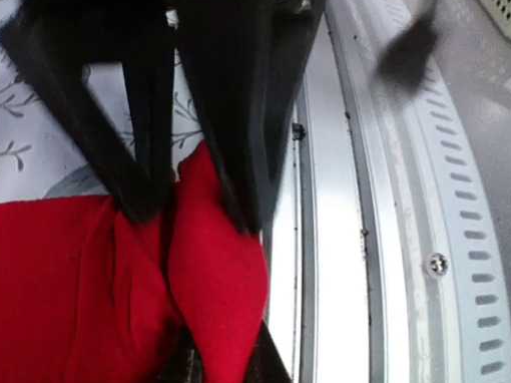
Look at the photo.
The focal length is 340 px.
Compared with the fingertips, the red fabric @ (x=42, y=303) sits off to the side by 59 mm to the left.
